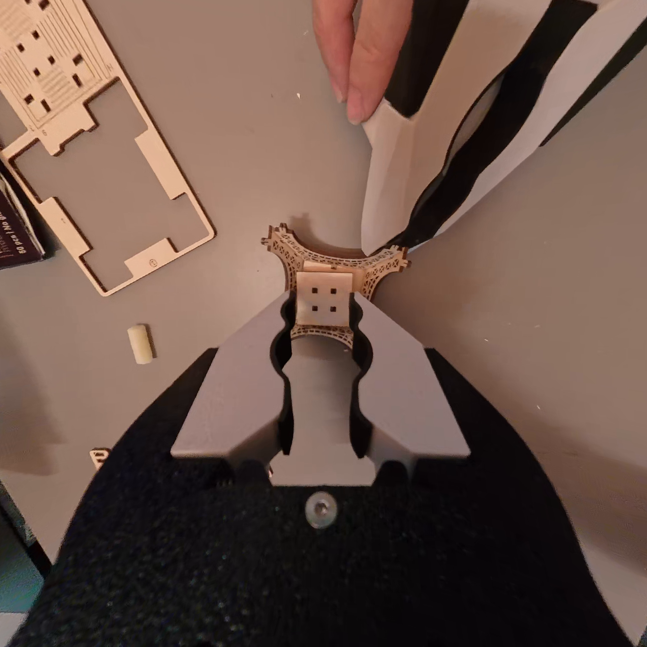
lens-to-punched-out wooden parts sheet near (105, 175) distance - 15.5 cm
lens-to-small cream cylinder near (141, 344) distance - 18.2 cm
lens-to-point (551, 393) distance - 18.0 cm
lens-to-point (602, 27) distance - 7.6 cm
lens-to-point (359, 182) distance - 14.7 cm
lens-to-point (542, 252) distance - 15.2 cm
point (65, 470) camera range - 23.6 cm
